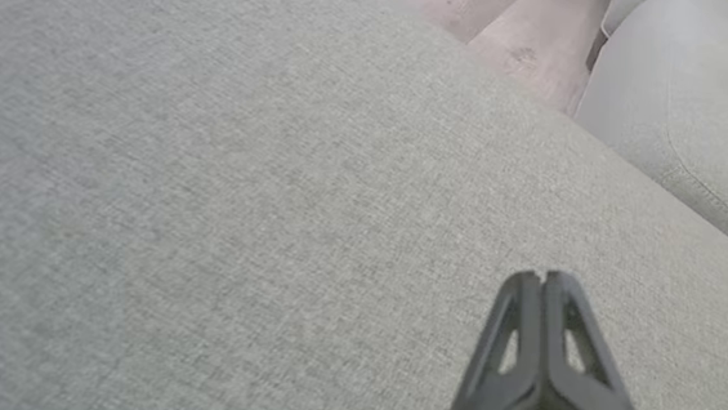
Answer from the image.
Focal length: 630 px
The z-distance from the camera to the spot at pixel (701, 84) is 77.2 cm.
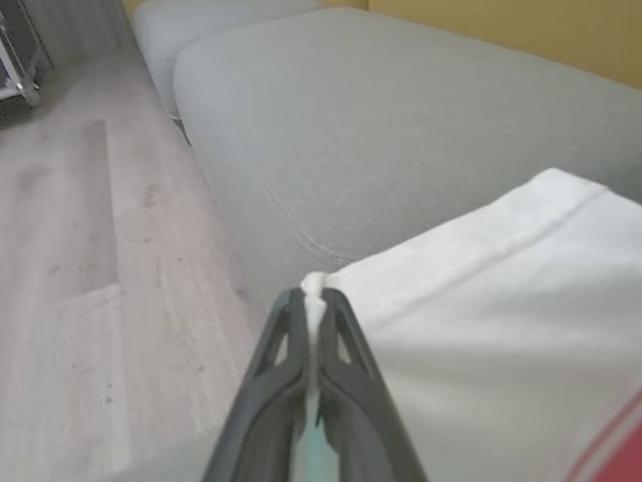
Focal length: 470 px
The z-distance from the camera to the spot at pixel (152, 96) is 210.8 cm.
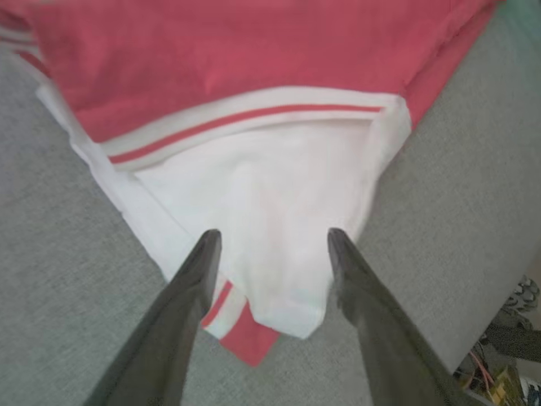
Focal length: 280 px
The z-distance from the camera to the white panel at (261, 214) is 14.3 cm.
